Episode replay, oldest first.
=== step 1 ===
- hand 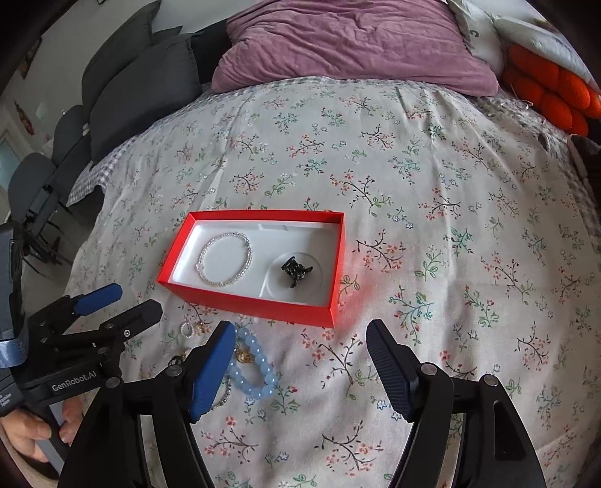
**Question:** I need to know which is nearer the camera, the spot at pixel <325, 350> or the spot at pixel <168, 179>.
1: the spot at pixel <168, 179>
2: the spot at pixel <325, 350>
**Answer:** 2

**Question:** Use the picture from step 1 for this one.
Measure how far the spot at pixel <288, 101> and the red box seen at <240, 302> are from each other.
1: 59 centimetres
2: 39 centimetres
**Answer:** 2

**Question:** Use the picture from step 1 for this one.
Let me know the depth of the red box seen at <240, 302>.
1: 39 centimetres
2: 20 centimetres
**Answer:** 2

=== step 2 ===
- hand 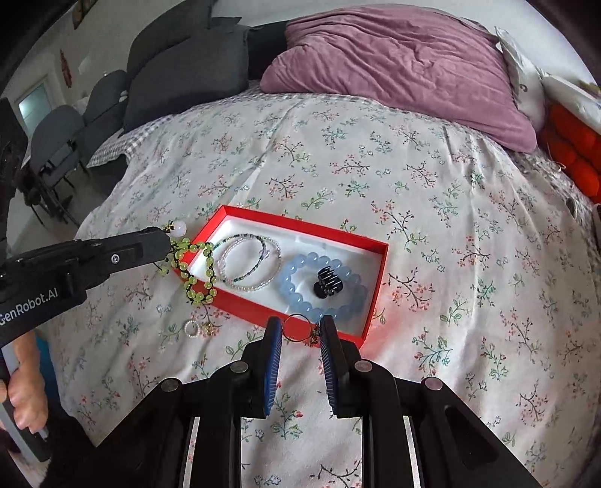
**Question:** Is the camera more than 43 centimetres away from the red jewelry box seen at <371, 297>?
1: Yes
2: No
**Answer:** 2

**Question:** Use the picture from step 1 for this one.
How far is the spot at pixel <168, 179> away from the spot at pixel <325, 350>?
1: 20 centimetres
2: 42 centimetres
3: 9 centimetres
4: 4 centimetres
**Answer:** 2

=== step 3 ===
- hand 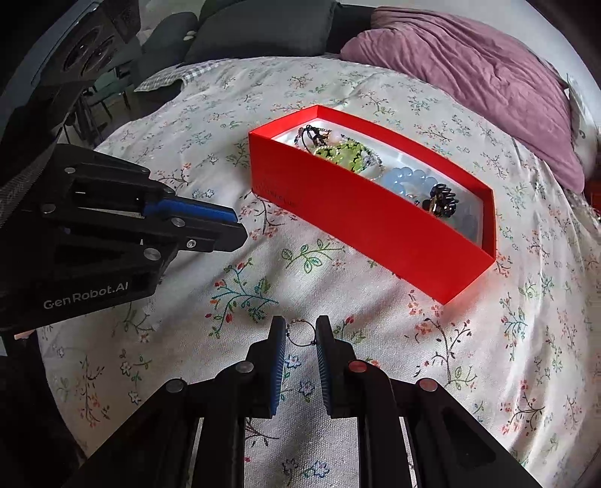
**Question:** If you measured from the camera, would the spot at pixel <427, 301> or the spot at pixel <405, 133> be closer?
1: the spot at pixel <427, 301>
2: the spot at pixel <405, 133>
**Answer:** 1

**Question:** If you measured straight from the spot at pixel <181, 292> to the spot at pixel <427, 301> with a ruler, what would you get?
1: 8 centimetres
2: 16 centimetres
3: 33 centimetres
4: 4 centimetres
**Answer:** 2

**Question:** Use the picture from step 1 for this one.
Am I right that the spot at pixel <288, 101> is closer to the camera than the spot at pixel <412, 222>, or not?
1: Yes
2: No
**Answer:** 2

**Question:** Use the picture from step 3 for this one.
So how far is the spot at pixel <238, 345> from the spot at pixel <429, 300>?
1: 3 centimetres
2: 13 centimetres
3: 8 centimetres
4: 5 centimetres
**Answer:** 2

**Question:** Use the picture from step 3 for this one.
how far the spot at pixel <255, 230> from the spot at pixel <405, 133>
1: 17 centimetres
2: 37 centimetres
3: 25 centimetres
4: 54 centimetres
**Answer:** 3

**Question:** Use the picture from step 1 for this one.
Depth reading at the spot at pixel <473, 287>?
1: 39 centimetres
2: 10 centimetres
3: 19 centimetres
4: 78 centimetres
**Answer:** 3

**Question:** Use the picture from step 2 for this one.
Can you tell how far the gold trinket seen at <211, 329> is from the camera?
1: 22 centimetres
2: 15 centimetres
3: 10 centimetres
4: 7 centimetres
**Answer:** 1

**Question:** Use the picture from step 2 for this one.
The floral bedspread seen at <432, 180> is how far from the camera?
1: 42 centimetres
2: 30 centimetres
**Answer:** 2

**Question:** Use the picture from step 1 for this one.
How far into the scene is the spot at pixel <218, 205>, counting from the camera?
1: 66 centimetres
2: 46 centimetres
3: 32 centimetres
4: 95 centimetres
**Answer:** 3

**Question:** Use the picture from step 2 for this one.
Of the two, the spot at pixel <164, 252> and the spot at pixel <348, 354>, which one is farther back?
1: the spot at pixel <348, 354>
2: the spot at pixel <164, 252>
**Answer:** 2

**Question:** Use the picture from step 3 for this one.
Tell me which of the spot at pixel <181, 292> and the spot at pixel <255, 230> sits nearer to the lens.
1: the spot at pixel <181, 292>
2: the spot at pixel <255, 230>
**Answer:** 1

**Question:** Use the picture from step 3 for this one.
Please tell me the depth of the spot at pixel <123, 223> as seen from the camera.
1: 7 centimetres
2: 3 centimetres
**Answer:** 1

